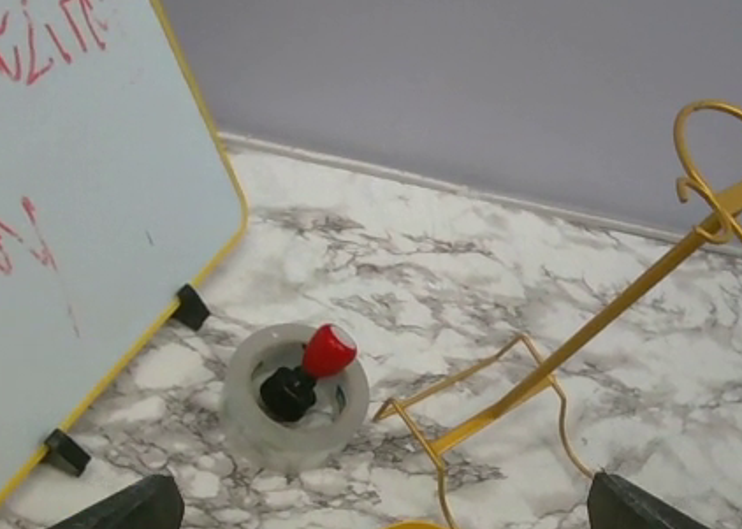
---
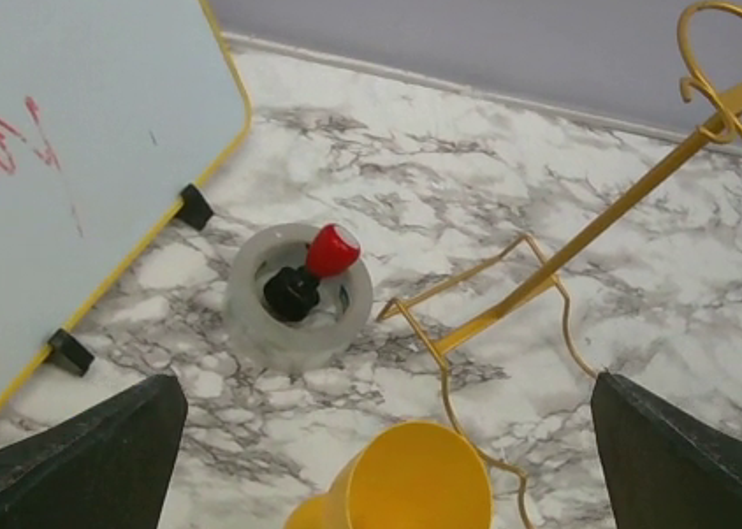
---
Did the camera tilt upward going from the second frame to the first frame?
Yes.

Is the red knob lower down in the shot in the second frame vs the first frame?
No.

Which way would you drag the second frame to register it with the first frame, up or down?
Down.

